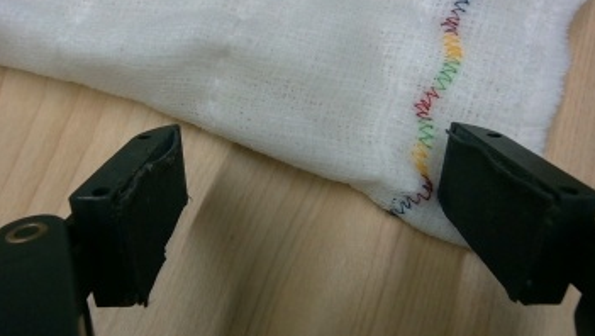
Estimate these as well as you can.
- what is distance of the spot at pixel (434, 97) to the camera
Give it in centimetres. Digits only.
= 10.6
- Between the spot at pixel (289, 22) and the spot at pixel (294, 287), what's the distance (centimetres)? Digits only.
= 7.8
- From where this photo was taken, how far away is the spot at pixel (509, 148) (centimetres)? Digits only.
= 7.8
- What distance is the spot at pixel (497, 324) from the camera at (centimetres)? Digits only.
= 9.7
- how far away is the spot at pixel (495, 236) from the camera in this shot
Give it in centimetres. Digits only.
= 7.7
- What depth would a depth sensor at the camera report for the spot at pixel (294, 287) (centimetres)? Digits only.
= 10.1
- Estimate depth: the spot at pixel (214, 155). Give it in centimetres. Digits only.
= 11.2
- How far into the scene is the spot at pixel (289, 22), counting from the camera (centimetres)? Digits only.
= 11.1
